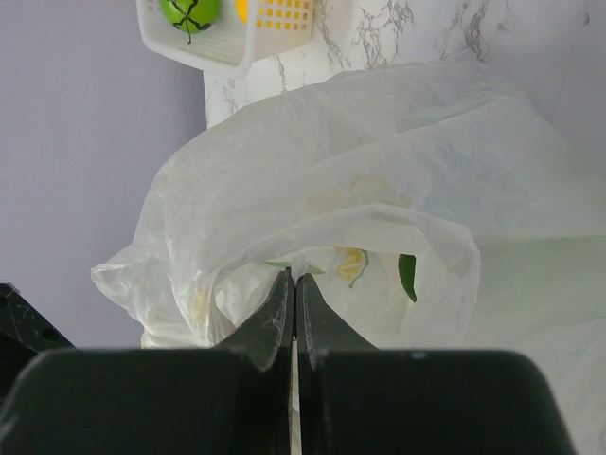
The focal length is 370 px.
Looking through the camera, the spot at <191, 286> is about 14.0 cm away.
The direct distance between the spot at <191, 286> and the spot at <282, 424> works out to 8.7 cm.
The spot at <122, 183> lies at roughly 71.3 cm from the camera.
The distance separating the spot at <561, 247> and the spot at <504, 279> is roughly 4.5 cm.
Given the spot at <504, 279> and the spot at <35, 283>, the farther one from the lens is the spot at <35, 283>.
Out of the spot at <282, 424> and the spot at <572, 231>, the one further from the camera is the spot at <572, 231>.
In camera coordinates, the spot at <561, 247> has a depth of 25.9 cm.
